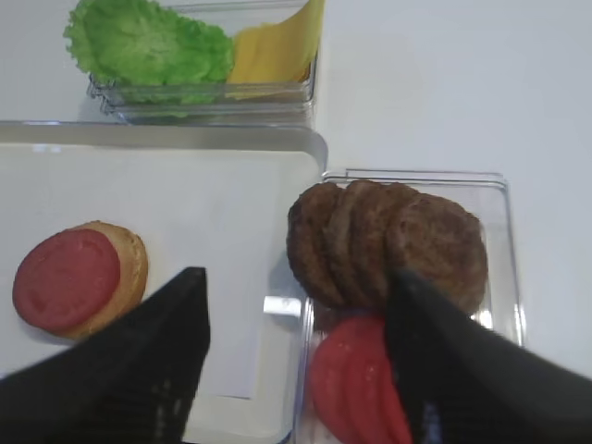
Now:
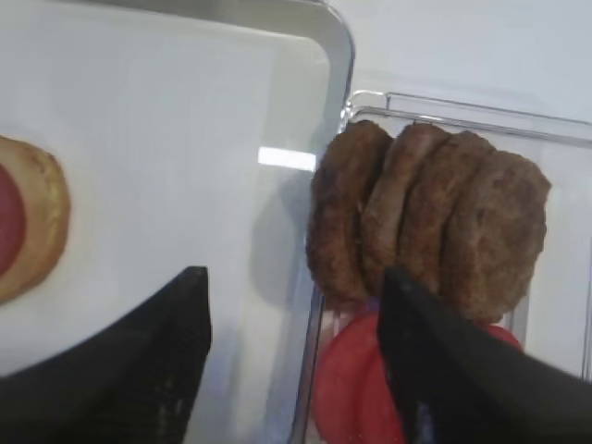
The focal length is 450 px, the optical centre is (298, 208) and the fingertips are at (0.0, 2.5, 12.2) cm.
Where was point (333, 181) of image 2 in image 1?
[299, 210]
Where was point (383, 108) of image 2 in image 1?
[343, 177]
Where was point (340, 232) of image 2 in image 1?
[308, 241]
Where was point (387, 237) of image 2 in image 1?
[342, 245]
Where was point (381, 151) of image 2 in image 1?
[337, 197]
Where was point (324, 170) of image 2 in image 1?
[295, 206]
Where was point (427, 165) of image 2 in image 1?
[364, 198]
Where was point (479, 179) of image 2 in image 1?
[404, 207]
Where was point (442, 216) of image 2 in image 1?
[379, 230]
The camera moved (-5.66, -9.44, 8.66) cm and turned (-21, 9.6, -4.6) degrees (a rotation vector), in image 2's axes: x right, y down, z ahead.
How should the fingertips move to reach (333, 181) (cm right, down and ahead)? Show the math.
Match in image 1: (299, 210)
Lens distortion: small
Corrected for the turn = (299, 210) rotated by (21, -9.6, 4.6) degrees = (226, 33)
Disparity in y = 33 - 181 = -148 px
Pixels from centre = 33 - 208 = -175 px
Depth = (focal length · move down - pixels from centre · move ahead) / disparity = (450 · (-9.44) - (-175) · 8.66) / (-148) = (-4248 - (-1515.5)) / (-148) = -2732.5 / (-148) = 18.5 cm
Right of the camera = (x - centre x) · depth / focal length = (333 - 298) · 18.5 / 450 = 1.4 cm
Down from the camera = (y - centre y) · depth / focal length = (181 - 208) · 18.5 / 450 = -1.1 cm
From the fingertips = (right, down, depth) - fingertips = (1.4, -1.1, 18.5) - (0.0, 2.5, 12.2) = (1.4, -3.6, 6.3) cm
Would the fingertips close on that exact spot? no
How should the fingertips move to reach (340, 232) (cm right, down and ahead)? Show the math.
Match in image 1: (308, 241)
Lens distortion: small
Corrected for the turn = (308, 241) rotated by (21, -9.6, 4.6) degrees = (234, 69)
Disparity in y = 69 - 232 = -163 px
Pixels from centre = 69 - 208 = -139 px
Depth = (focal length · move down - pixels from centre · move ahead) / disparity = (450 · (-9.44) - (-139) · 8.66) / (-163) = (-4248 - (-1203.74)) / (-163) = -3044.26 / (-163) = 18.7 cm
Right of the camera = (x - centre x) · depth / focal length = (340 - 298) · 18.7 / 450 = 1.7 cm
Down from the camera = (y - centre y) · depth / focal length = (232 - 208) · 18.7 / 450 = 1.0 cm
From the fingertips = (right, down, depth) - fingertips = (1.7, 1.0, 18.7) - (0.0, 2.5, 12.2) = (1.7, -1.5, 6.5) cm
Would the fingertips close on that exact spot? no
